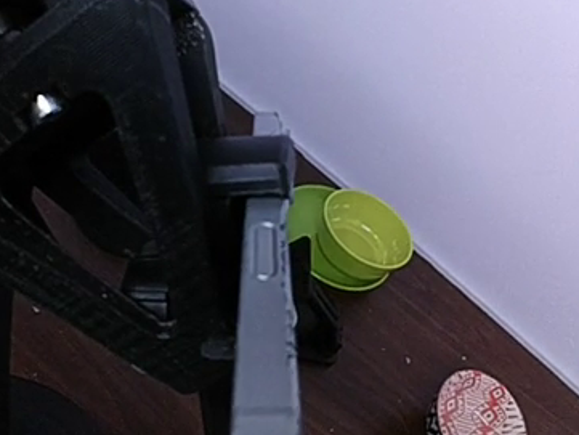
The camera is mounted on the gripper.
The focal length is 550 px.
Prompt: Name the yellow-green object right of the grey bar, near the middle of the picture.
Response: a bowl

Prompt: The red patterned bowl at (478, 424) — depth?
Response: 52.4 cm.

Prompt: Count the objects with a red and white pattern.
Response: one

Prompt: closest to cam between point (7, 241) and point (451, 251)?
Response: Point (7, 241).

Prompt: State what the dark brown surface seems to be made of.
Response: wood or wood-look material

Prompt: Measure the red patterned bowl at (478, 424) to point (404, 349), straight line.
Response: 11.8 cm.

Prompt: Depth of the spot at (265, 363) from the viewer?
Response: 7.2 cm.

